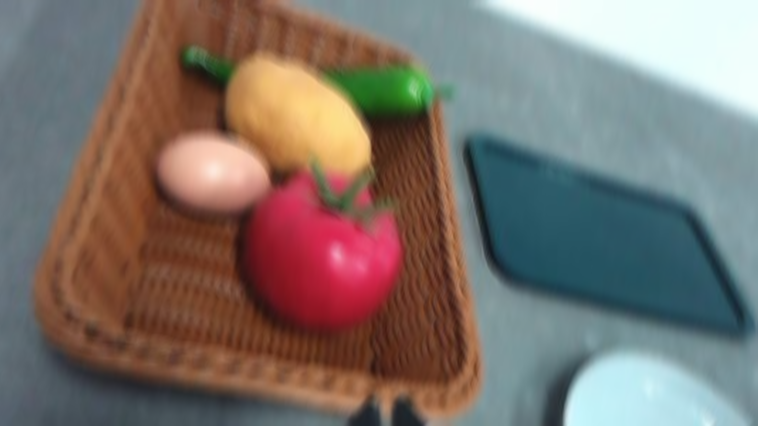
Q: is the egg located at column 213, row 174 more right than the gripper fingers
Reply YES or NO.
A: NO
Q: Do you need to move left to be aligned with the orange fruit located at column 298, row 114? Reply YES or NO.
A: YES
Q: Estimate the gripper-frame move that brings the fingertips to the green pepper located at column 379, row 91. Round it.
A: 1 centimeter to the left, 3 centimeters up, 33 centimeters forward
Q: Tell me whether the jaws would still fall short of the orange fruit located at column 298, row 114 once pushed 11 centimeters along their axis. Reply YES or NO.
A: YES
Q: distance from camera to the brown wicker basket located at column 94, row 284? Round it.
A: ~28 centimeters
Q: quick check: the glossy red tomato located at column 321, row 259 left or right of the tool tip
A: left
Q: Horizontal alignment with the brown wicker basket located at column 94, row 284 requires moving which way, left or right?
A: left
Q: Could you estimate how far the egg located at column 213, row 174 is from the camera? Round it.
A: ~34 centimeters
